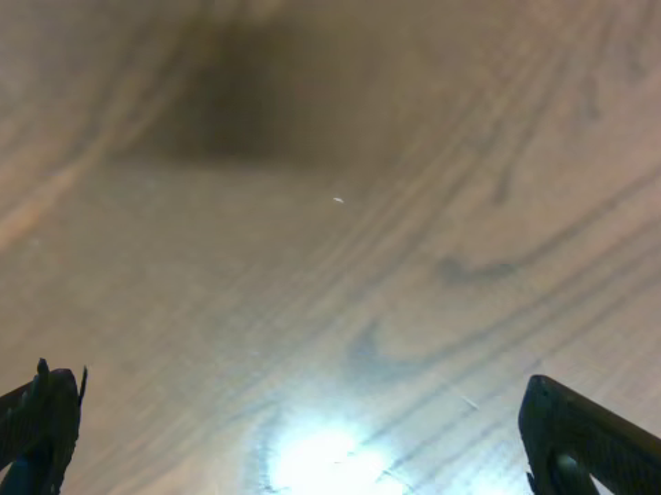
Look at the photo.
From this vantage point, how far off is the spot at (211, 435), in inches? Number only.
10
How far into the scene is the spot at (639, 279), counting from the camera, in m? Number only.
0.27
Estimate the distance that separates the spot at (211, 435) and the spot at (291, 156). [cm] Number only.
17
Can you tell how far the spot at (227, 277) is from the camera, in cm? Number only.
26
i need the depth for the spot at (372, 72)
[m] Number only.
0.27
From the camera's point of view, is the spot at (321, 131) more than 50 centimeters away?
no
